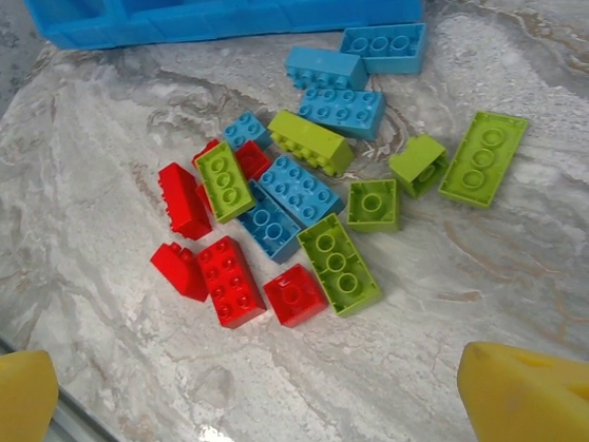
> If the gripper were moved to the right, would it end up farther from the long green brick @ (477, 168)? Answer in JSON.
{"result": false}
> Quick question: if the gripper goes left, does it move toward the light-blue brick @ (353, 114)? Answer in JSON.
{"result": false}
